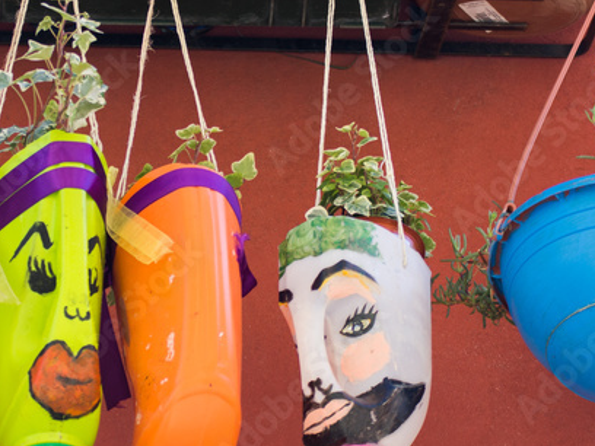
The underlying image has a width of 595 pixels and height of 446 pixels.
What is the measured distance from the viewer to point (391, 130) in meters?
2.92

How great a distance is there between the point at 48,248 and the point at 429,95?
1207mm

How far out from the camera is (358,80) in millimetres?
2958

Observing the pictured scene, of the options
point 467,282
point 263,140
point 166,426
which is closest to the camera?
point 166,426

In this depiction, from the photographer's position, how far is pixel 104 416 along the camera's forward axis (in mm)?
2634

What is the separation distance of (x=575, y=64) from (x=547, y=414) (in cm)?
73

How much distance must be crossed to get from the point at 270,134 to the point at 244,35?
0.23m

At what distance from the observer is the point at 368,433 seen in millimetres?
1949

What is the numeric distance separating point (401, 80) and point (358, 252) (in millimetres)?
956

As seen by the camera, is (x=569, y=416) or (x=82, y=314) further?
(x=569, y=416)

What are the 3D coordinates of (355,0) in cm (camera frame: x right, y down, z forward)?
(11, -42, 278)

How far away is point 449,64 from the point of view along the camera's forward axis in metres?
2.99

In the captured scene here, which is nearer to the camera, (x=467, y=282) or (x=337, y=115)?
(x=467, y=282)

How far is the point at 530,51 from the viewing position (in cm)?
298

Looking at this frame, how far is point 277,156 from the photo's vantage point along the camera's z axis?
2.88 metres

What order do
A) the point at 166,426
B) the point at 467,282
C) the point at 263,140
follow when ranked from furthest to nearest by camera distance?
the point at 263,140, the point at 467,282, the point at 166,426

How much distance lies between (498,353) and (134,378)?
1000 millimetres

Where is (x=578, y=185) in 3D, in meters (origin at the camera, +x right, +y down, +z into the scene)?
(0.40, -0.05, 2.11)

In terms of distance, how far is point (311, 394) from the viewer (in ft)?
6.53

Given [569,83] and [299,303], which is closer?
[299,303]

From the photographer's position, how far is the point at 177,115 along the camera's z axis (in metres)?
2.89

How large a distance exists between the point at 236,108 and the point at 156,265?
956 mm

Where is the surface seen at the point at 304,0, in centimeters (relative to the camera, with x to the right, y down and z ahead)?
(1, -42, 277)
